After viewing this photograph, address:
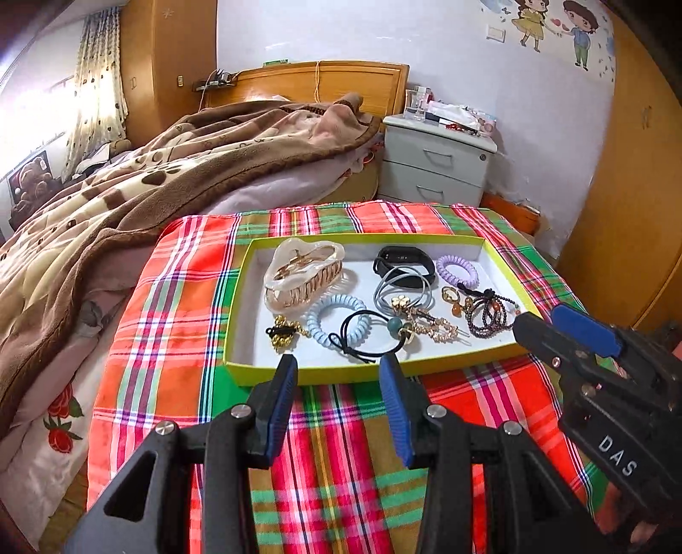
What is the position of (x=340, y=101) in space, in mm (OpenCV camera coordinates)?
(11, -710, 781)

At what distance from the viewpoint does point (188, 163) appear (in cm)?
65.4

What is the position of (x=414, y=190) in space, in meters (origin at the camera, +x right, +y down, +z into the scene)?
(0.286, -0.380, 0.886)

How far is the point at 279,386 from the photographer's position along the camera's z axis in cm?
9.2

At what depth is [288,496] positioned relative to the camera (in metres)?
0.129

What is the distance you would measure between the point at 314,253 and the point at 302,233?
8.2 cm

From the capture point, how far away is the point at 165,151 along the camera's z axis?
73.8cm

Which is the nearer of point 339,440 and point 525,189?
point 339,440

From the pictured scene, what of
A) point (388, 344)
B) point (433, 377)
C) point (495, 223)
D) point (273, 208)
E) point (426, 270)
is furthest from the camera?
point (273, 208)

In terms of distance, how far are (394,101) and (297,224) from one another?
1084 mm

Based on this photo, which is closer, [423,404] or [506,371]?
[423,404]

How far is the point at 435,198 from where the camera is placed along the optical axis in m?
0.868

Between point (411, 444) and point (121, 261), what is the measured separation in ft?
1.575

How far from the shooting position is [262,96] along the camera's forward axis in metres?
1.249

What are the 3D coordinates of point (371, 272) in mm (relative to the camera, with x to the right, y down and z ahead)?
(37, -22, 278)

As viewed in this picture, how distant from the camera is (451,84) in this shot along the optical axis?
2.893ft

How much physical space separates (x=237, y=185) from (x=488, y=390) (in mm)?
544

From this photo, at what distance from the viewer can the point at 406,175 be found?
2.838ft

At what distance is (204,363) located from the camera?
0.194 m

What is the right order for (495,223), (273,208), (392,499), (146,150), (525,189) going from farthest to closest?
(525,189) → (146,150) → (273,208) → (495,223) → (392,499)

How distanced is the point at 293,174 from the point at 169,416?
56.2 centimetres

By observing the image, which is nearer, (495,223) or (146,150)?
(495,223)

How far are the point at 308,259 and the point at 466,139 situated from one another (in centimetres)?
79.4
